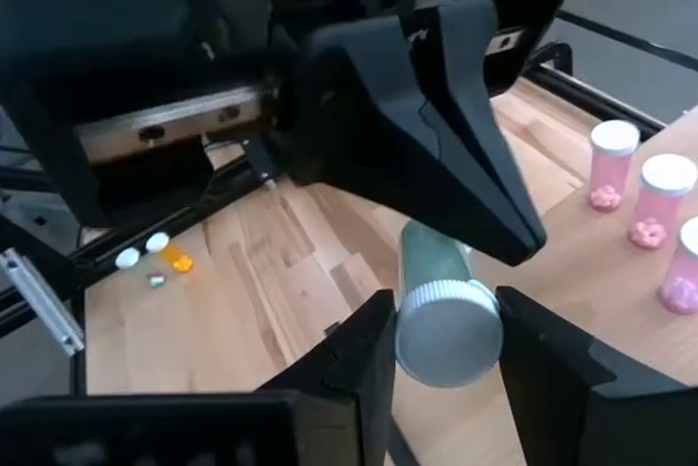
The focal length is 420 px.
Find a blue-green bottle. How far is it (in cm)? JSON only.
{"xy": [442, 311], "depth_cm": 9.3}
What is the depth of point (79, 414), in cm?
3.4
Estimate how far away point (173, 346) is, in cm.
50.1
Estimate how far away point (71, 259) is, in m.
0.585
